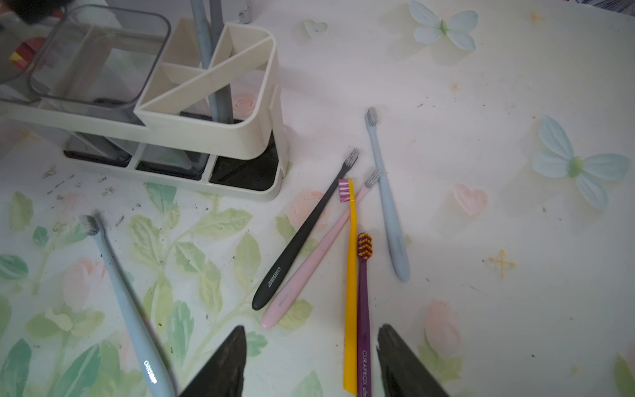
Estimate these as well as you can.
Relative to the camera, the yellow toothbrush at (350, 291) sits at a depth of 20cm.
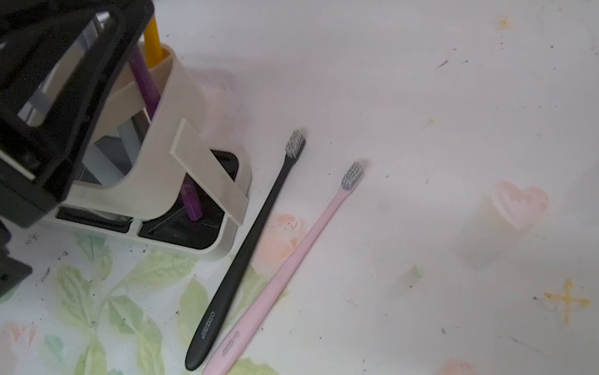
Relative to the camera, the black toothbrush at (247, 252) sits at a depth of 26cm.
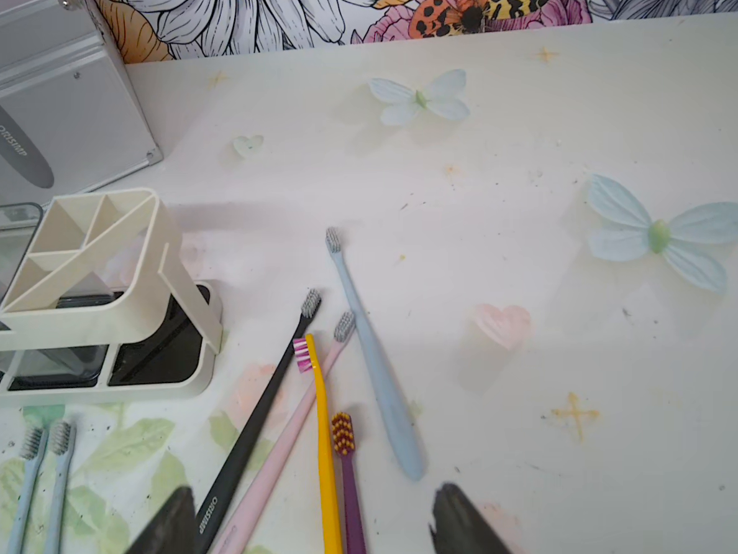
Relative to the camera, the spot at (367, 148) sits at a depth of 42cm.
